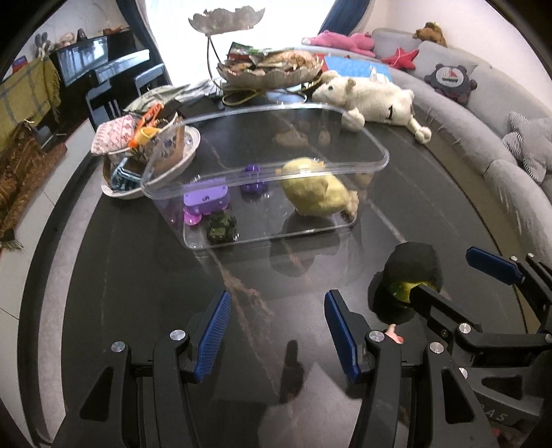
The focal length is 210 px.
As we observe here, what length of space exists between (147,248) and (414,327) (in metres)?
0.318

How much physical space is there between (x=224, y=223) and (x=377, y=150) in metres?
0.172

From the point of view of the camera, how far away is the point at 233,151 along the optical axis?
0.929ft

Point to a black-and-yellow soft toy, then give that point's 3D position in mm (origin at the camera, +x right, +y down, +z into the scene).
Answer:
[411, 276], at (110, 30, 148)

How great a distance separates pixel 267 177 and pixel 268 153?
16.4 cm

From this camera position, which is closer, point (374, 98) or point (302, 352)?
point (302, 352)

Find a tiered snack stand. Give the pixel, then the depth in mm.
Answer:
(266,65), 355 mm

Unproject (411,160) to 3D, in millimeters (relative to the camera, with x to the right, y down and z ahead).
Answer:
(262, -154, 332)

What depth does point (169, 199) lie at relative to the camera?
160 millimetres

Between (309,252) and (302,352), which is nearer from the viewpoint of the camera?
(302,352)

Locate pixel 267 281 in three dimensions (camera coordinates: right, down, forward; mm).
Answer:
(-9, 41, 208)

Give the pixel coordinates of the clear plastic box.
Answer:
(266, 179)

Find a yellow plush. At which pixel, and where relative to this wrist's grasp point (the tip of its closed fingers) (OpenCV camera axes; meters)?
(317, 196), offset (0.038, -0.074, 0.060)

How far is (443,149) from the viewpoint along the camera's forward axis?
2.293ft

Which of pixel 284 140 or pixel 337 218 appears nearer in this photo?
pixel 337 218

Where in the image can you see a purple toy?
(205, 202)

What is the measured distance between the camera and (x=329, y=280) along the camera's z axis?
0.676 ft

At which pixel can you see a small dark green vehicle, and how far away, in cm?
(223, 227), 21.0 cm

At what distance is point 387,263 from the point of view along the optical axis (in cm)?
17.5

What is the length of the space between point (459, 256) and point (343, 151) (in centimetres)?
22.0

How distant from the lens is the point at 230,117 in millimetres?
236

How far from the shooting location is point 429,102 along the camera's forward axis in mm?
670

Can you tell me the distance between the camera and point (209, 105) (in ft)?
1.385
